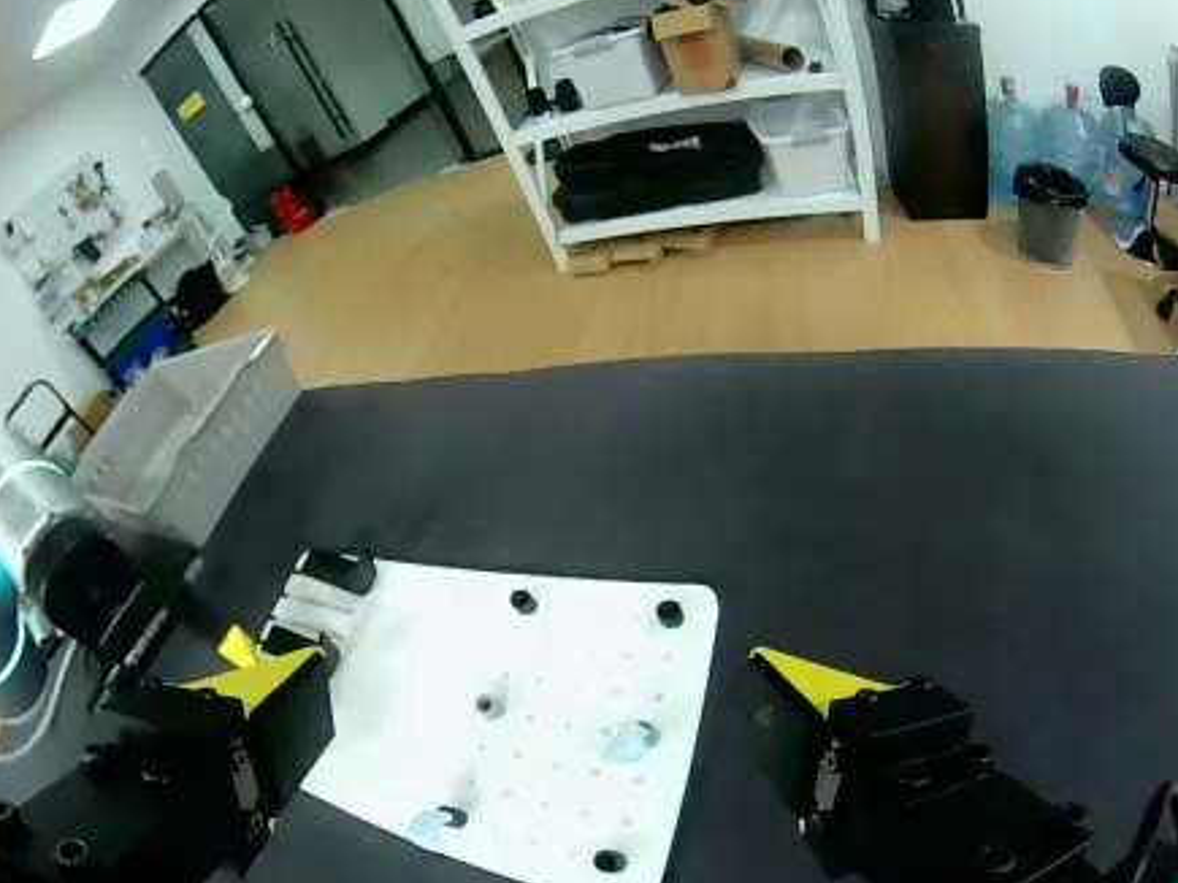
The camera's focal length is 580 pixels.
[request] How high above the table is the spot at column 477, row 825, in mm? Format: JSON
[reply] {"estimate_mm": 0}
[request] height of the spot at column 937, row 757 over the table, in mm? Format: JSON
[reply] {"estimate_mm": 175}
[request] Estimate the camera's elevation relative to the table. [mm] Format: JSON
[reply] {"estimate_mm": 260}
